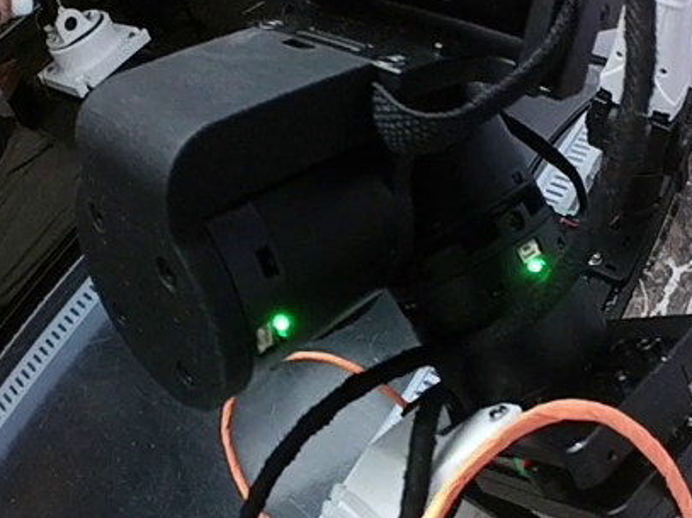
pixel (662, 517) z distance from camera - 12.3 centimetres.
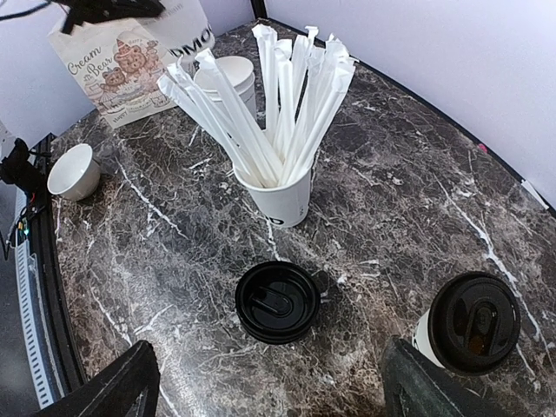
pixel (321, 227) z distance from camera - 38.6 centimetres.
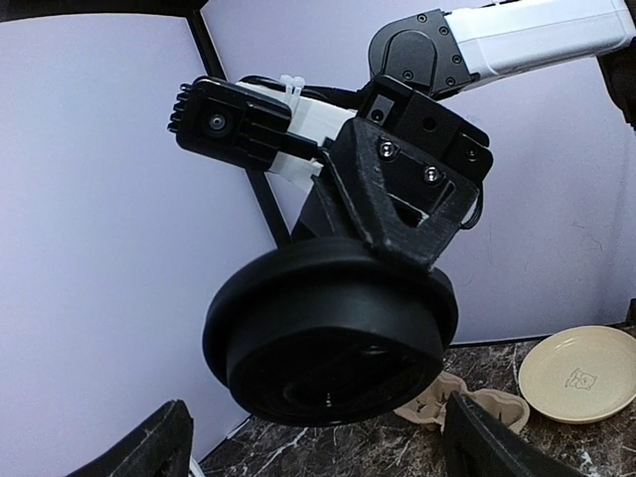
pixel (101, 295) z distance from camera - 50.0 centimetres.
